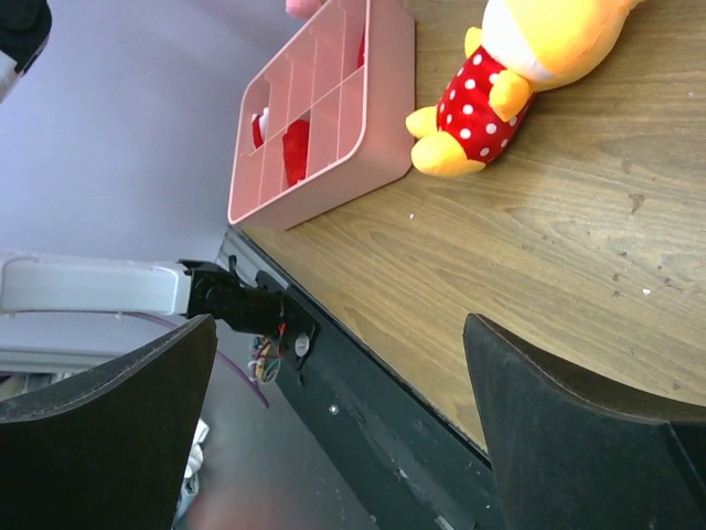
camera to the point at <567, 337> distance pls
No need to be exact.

31 cm

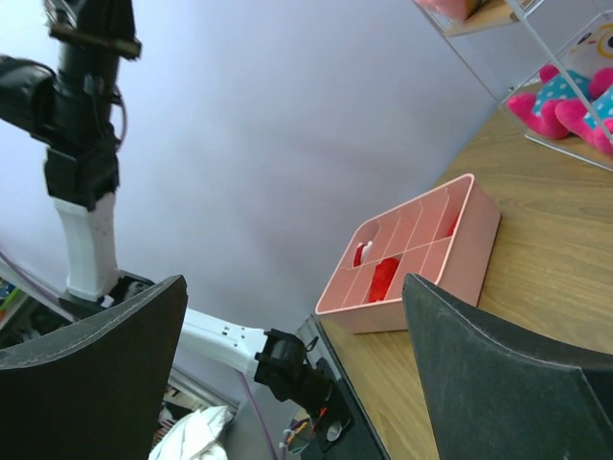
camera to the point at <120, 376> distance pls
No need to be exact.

10 cm

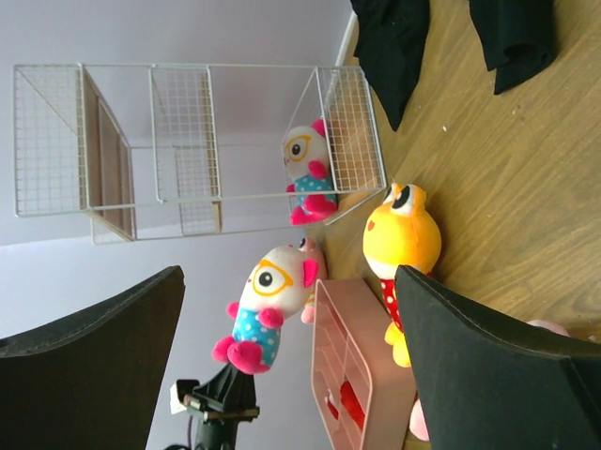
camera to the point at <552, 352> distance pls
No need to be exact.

6 cm

